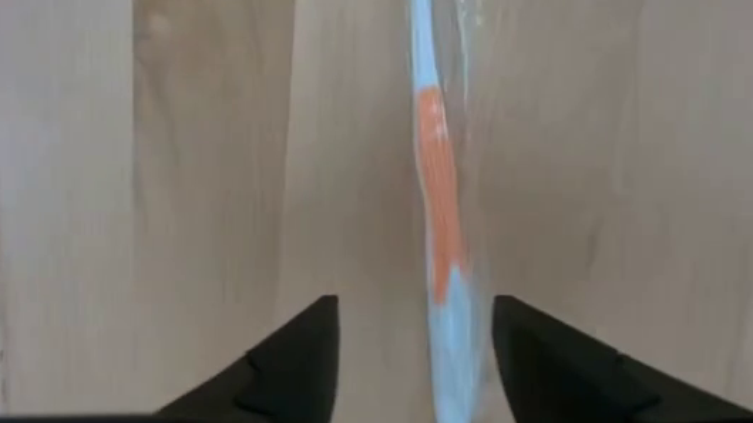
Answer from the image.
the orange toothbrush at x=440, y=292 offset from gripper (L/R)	right: 0.9 centimeters
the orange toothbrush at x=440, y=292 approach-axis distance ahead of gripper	3.1 centimeters
